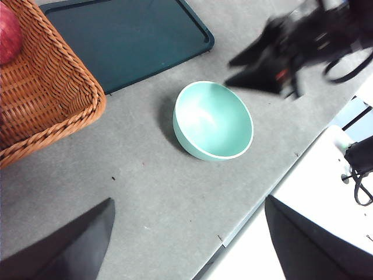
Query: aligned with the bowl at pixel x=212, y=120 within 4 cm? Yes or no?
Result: no
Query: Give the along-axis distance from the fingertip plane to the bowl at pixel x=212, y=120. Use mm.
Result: 307 mm
